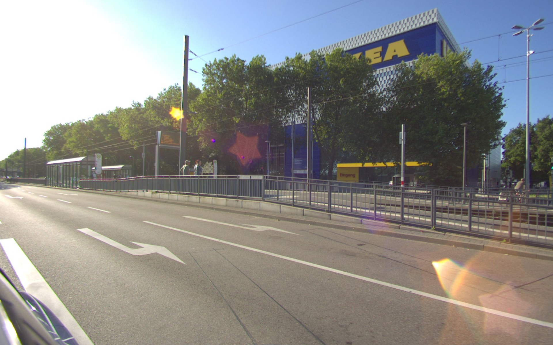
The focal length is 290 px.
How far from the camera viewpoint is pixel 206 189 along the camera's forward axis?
1308 cm

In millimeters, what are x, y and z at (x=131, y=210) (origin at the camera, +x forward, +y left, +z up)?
(12102, 5913, -1609)

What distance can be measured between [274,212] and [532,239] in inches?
266

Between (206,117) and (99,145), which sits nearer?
(206,117)

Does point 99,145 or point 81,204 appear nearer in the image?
point 81,204

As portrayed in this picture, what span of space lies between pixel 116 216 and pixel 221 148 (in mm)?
34054

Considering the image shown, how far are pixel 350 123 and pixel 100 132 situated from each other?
63.5 m

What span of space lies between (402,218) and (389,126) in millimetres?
32355

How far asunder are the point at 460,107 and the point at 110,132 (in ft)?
233

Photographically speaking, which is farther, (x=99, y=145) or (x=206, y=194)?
(x=99, y=145)

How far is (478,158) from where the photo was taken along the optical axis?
1199 inches

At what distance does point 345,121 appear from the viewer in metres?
37.7

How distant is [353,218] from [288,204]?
9.23ft

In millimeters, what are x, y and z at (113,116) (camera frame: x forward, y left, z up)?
(73489, 40454, 13646)

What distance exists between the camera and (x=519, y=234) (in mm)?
6583

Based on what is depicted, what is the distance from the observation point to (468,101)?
106 feet

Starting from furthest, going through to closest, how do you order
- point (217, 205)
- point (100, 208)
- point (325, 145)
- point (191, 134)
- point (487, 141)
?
point (191, 134) > point (325, 145) > point (487, 141) > point (100, 208) > point (217, 205)

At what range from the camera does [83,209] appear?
12.6 meters

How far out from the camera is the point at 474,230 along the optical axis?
244 inches

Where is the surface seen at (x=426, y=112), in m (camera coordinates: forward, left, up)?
(32.27, -17.31, 6.42)

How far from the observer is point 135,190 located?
18452 millimetres

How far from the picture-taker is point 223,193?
40.2 feet

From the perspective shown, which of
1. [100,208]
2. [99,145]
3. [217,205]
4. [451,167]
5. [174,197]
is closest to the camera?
[217,205]
